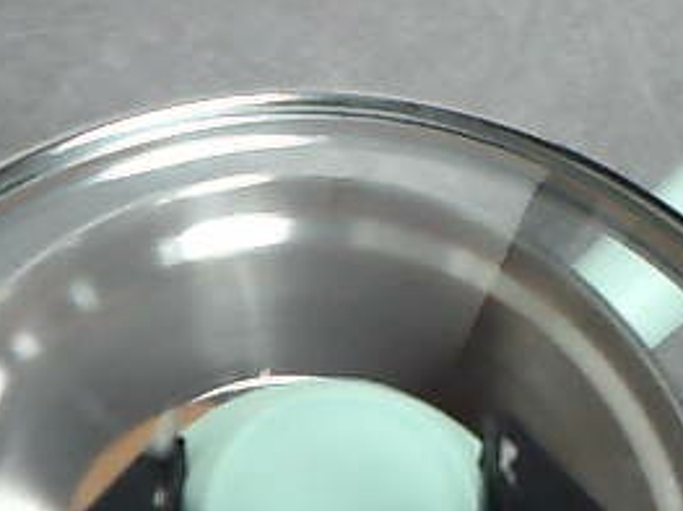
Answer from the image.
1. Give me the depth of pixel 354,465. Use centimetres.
10.9 cm.
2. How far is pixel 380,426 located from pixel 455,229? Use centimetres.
7.3 cm.
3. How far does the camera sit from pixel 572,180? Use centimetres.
18.3 cm.
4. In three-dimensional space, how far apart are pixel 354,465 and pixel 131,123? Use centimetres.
8.6 cm.
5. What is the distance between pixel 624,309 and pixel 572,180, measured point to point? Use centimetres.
2.2 cm.
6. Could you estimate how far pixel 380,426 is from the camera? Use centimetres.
11.1 cm.
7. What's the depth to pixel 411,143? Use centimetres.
18.3 cm.
